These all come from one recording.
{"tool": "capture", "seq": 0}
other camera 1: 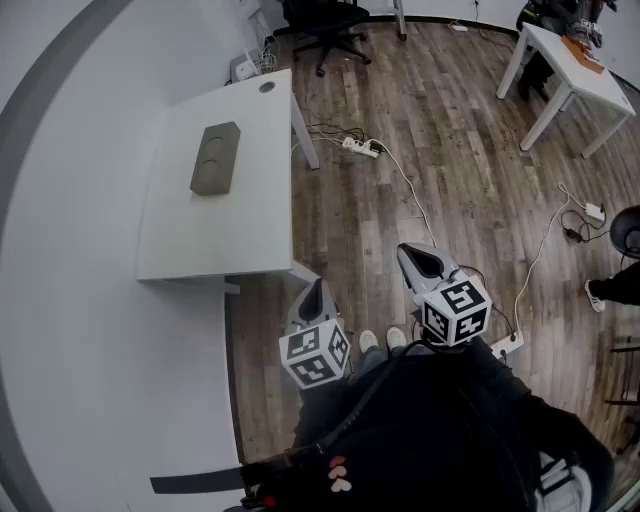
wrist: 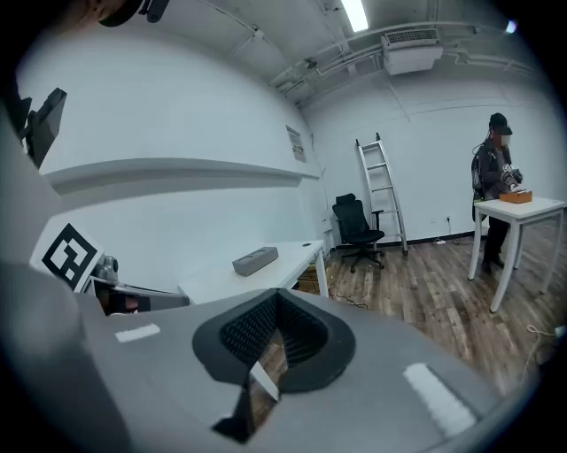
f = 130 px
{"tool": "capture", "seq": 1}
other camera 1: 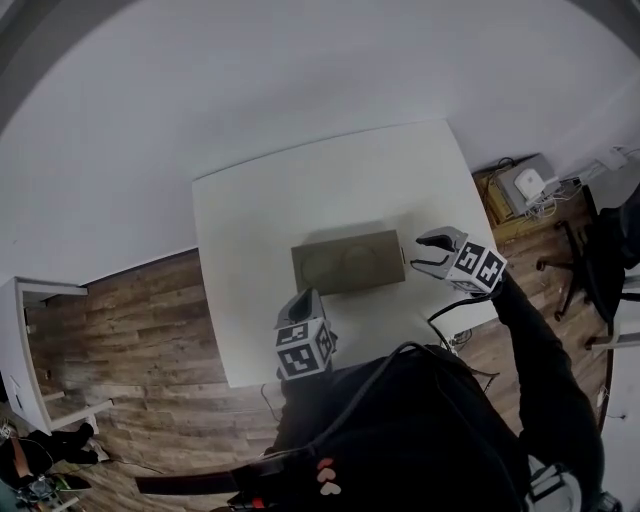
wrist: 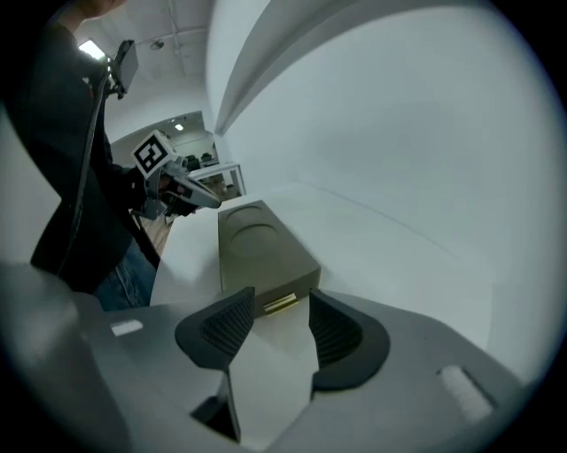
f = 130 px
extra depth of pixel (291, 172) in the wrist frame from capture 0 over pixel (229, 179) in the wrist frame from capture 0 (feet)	1.9
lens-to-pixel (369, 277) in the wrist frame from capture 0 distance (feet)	4.8
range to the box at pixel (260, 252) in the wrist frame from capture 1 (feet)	0.6
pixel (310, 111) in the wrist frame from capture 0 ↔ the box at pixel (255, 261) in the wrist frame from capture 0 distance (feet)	10.4
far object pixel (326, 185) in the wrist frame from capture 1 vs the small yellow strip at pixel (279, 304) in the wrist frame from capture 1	pixel (326, 185) in the wrist frame from capture 1
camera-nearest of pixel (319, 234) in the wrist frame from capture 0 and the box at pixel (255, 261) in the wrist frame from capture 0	box at pixel (255, 261) in the wrist frame from capture 0
